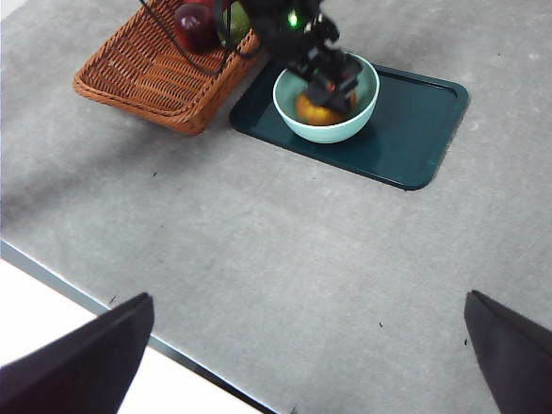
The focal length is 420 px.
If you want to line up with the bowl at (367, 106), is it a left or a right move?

Pretty sure it's right.

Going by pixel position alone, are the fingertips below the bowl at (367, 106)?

Yes.

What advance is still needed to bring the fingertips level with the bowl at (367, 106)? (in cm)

The bowl at (367, 106): 37.7 centimeters.

